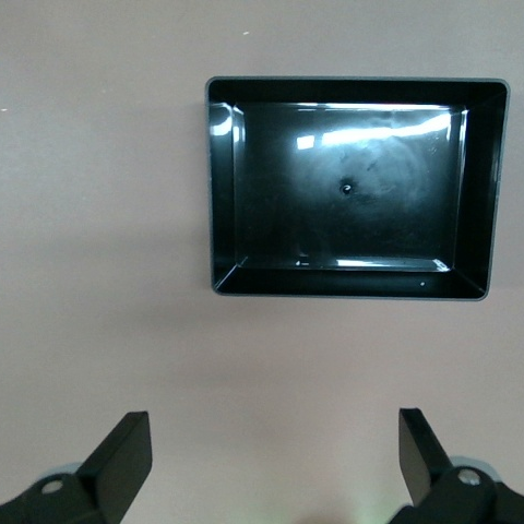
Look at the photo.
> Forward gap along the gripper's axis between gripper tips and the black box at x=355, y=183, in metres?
approximately 0.410 m
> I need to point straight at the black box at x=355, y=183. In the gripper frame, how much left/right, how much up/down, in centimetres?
8.4 cm right, 11.8 cm up
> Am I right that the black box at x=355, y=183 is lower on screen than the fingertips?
no
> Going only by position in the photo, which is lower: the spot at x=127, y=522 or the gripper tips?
the spot at x=127, y=522
